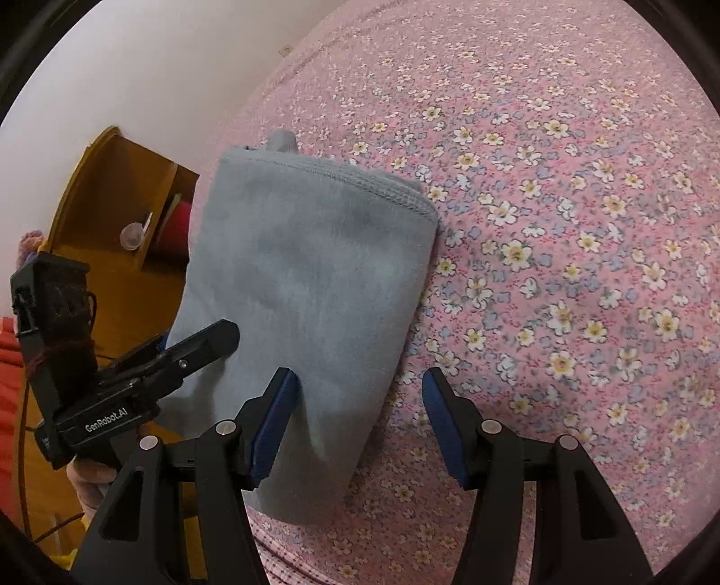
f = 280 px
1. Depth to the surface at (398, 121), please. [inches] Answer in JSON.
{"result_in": 5.7}
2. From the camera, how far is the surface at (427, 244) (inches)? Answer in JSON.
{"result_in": 4.5}
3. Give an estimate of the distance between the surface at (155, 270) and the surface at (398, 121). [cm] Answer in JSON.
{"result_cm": 101.9}
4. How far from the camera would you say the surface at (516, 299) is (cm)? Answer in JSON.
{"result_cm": 10.1}
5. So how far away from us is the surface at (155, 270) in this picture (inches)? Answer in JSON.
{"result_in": 32.1}
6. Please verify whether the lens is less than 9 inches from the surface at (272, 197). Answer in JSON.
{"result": true}
